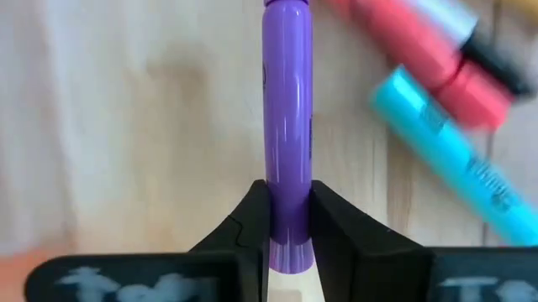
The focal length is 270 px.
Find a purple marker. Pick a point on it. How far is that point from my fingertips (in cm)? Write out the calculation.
Where the fingertips would meet: at (294, 196), depth ≈ 10.9 cm
Purple marker: at (288, 126), depth ≈ 8.9 cm
Ahead = object depth - fingertip depth = 8.9 - 10.9 = -2.0 cm
Right of the fingertips ≈ -0.4 cm
Down from the fingertips ≈ -2.6 cm
Straight-line distance = sqrt(ahead^2 + right^2 + down^2) = sqrt((-2.0)^2 + (-0.4)^2 + (-2.6)^2) = 3.3 cm
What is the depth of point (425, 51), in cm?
11.1
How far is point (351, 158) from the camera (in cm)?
13.3
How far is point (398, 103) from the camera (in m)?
0.114
